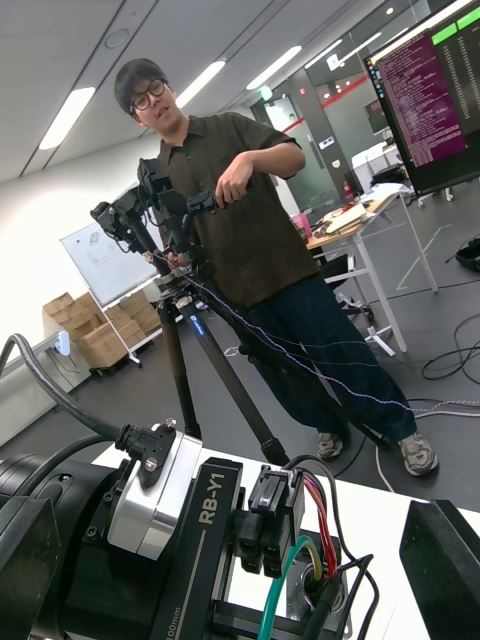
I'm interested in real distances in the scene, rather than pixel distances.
Please determine how far apart the spot at 315,235 and the spot at 391,302 are.
=> 3.1 ft
Now determine: the spot at 165,23 or the spot at 25,392, which is farther from the camera?
=> The spot at 25,392
Estimate depth: the spot at 391,302.
=> 9.1 ft
From the viewpoint of this shot, is the spot at 195,584 under 1.1 ft away? Return a boolean.
=> True
Please estimate how far the spot at 165,23 lies from the spot at 310,72.
=> 8.8 ft
How far off is the spot at 377,162 from whoever took this picture?
=> 15.8 ft
